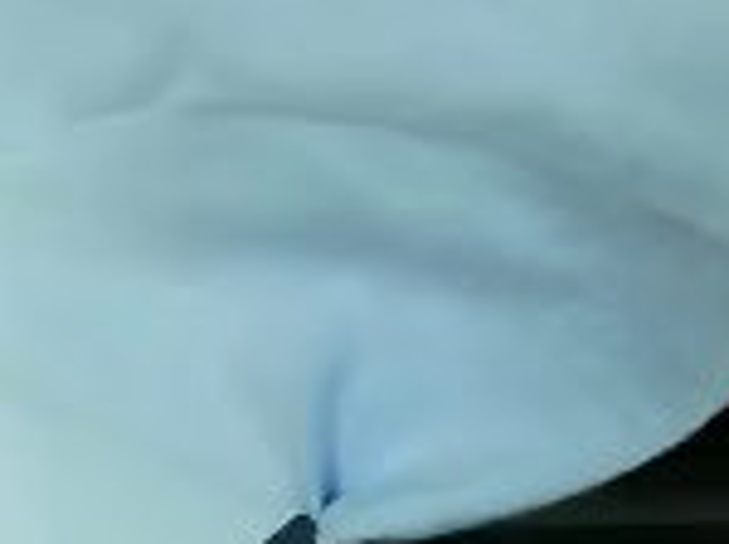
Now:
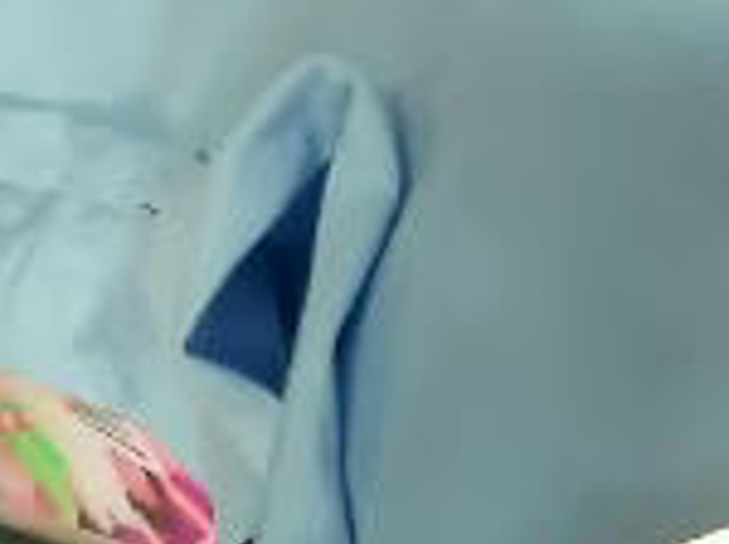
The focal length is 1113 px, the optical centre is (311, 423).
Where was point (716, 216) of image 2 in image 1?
out of view
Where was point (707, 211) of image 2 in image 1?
out of view
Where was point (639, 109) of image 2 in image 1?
out of view
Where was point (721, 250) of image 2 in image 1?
out of view
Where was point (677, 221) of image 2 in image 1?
out of view
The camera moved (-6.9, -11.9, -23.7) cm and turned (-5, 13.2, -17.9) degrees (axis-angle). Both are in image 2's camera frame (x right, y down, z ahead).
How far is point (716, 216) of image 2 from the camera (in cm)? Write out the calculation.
Match in image 1: out of view, so can't triangulate
Depth: about 24.5 cm
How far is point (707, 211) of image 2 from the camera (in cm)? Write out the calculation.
Match in image 1: out of view, so can't triangulate
Depth: about 24.5 cm
